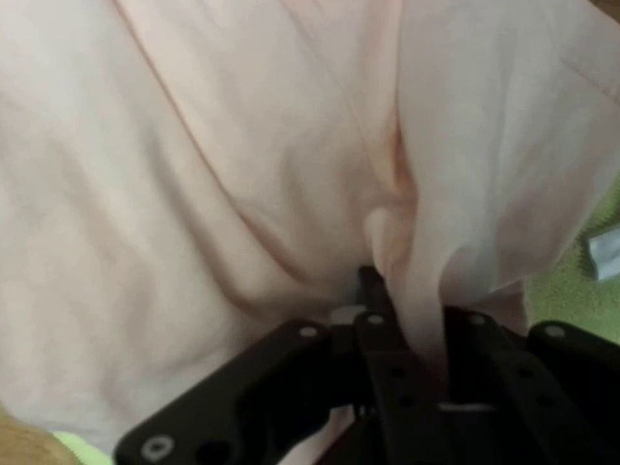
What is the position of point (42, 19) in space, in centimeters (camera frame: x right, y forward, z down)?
(-8.0, 14.3, -6.4)

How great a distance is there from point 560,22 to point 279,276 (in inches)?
4.65

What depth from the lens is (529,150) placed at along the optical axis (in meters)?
0.145

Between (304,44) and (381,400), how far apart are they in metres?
0.108

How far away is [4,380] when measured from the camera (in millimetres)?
142

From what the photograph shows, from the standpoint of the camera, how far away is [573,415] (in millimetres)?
85

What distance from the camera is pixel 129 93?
0.146 metres

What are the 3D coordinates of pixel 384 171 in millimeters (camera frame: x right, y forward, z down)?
(24, 153, -20)

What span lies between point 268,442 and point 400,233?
0.247ft

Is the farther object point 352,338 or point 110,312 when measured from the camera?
point 110,312

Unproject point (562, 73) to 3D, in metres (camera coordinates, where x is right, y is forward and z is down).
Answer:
(0.078, 0.147, -0.049)

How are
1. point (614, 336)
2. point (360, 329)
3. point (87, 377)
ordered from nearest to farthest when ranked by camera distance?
1. point (360, 329)
2. point (87, 377)
3. point (614, 336)

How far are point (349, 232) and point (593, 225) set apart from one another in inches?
3.84

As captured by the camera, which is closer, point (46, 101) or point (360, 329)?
point (360, 329)

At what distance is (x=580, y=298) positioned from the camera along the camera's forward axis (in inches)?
7.43

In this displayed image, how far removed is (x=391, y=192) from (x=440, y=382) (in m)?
0.060

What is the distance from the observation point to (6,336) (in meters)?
0.143

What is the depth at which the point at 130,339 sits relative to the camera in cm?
14.7

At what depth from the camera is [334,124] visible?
5.90 inches

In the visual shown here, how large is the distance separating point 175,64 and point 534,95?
0.363ft

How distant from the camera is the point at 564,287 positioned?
0.619ft

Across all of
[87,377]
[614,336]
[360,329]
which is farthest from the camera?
[614,336]
